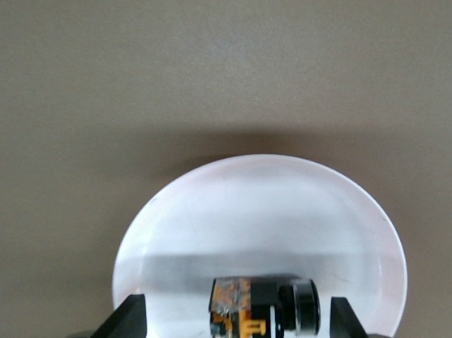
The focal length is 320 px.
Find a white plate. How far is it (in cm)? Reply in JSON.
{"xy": [249, 215], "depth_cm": 20.2}
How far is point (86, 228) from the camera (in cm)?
20.1
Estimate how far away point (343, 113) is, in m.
0.191
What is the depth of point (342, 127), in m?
0.193
